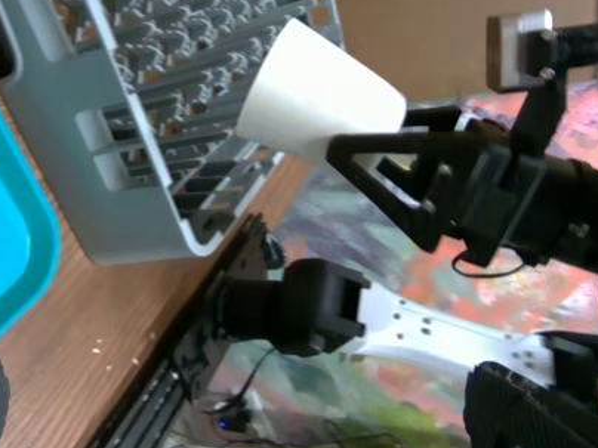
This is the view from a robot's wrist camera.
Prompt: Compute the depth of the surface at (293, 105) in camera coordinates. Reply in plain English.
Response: 27.9 cm.

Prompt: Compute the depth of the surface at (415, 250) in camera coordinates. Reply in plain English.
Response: 107.3 cm.

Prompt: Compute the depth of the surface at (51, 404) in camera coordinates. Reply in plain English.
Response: 33.8 cm.

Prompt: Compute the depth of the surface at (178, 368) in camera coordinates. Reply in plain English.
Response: 44.3 cm.

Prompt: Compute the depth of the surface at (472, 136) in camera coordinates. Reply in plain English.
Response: 25.4 cm.

